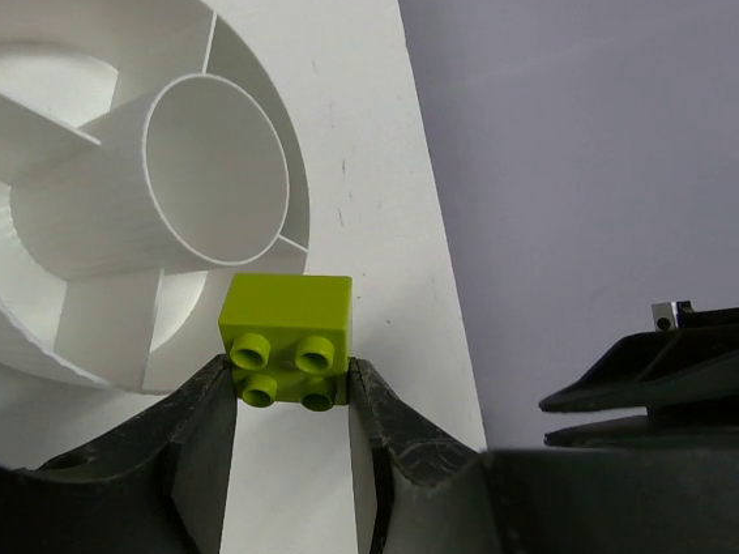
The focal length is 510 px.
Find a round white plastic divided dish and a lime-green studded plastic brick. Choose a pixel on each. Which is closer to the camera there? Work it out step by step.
Round white plastic divided dish: at (102, 153), depth ≈ 15.6 cm
Lime-green studded plastic brick: at (285, 323), depth ≈ 12.3 cm
Comparison: 12.3 < 15.6
Answer: lime-green studded plastic brick
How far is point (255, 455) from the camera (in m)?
0.338
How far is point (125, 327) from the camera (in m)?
0.183
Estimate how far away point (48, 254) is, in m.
0.202
